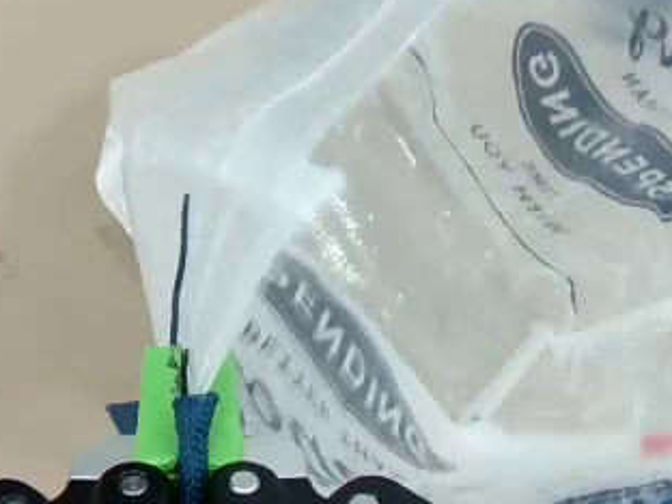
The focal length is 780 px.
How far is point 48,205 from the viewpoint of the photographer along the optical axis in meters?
0.389

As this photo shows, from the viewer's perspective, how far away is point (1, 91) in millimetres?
377

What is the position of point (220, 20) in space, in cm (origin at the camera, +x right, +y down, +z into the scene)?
(-6.2, -12.7, 41.2)

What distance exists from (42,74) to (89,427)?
0.193 metres

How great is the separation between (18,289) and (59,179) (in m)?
0.063

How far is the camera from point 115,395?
405 mm

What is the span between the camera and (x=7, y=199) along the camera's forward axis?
0.382 meters

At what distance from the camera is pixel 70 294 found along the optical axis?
0.395m

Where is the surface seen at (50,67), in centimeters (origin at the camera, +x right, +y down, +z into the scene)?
(-15.0, -9.7, 38.5)

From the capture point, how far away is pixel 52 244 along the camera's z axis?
1.282 ft

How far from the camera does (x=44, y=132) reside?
0.386 metres

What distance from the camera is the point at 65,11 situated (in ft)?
1.265

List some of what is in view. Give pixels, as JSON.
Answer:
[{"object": "dark round logo", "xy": [602, 123]}]
